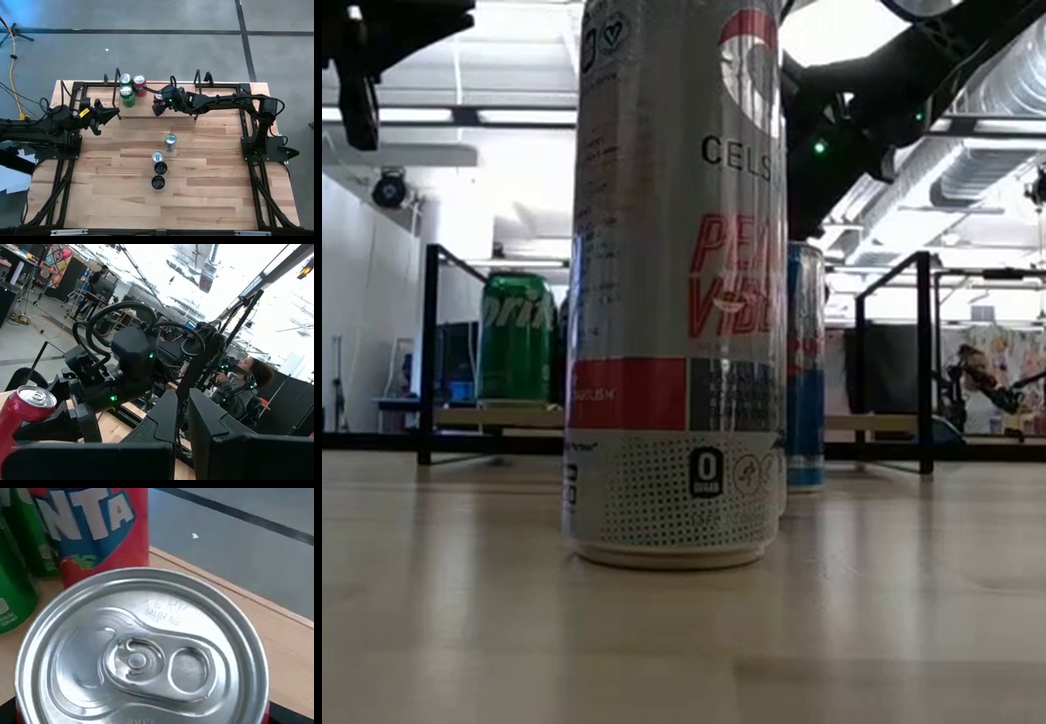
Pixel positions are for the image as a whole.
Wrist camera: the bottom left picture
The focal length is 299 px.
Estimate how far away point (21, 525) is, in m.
0.21
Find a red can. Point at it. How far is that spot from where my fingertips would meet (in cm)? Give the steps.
Where the fingertips would meet: at (143, 697), depth ≈ 10.9 cm
Red can: at (142, 688), depth ≈ 6.7 cm
Ahead = object depth - fingertip depth = 6.7 - 10.9 = -4.2 cm
Right of the fingertips ≈ -0.4 cm
Down from the fingertips ≈ -0.9 cm
Distance = √(ahead² + right² + down²) = √((-4.2)² + (-0.4)² + (-0.9)²) = 4.3 cm
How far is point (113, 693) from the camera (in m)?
0.07
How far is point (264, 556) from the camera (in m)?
1.41
